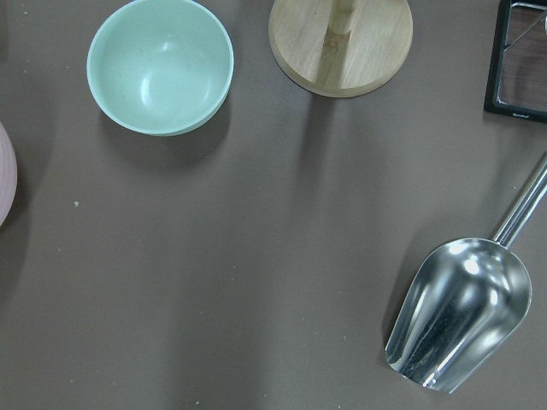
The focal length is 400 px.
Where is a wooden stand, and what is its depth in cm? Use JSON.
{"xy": [341, 43], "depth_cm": 40.6}
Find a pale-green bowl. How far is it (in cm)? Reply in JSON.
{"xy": [161, 67], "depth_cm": 40.6}
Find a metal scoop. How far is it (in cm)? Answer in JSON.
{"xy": [457, 317], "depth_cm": 35.4}
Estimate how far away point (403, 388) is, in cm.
37.0
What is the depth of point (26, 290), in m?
0.390
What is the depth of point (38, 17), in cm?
43.0
